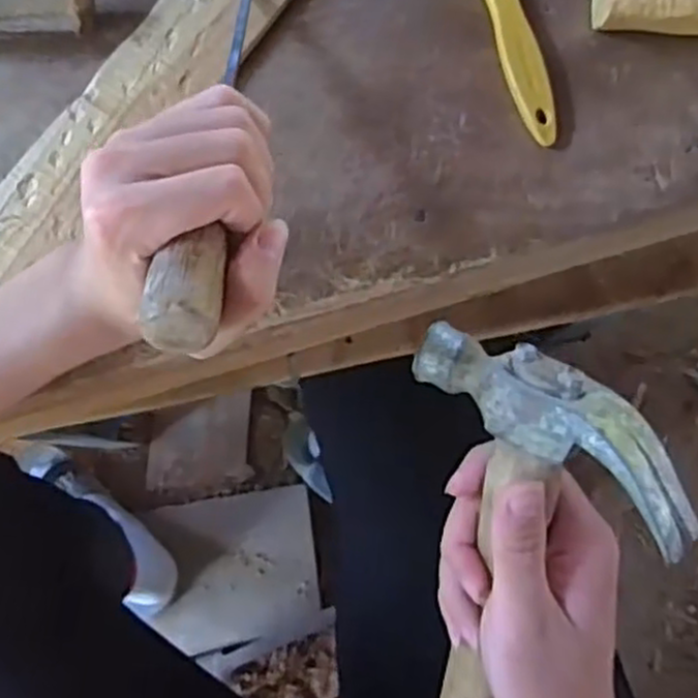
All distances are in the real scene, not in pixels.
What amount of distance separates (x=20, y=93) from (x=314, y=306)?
0.686 feet

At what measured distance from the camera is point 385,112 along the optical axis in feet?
1.309

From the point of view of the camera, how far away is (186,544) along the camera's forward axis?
105.4cm

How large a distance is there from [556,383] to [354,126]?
17.8 centimetres

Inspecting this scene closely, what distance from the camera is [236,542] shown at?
3.467 ft

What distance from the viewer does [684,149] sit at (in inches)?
15.77

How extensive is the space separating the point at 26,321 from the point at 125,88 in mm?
148

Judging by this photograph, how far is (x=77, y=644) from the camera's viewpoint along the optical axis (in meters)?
0.595

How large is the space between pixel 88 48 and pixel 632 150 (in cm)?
31.1

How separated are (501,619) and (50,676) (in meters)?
0.379

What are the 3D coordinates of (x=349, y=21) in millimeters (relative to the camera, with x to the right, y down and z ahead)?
(0, -190, 406)

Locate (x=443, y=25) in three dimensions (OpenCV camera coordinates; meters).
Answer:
(0.054, -0.186, 0.405)

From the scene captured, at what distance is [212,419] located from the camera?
1083 mm

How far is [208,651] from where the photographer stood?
1013 millimetres

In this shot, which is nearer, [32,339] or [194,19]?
[32,339]

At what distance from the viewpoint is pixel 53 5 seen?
0.372m

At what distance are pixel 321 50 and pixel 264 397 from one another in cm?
75.9

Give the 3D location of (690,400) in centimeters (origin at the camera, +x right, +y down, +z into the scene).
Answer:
(48.2, 6.0, 113.4)

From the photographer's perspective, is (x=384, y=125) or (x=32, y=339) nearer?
(x=32, y=339)

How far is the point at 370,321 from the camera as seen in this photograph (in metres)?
0.474
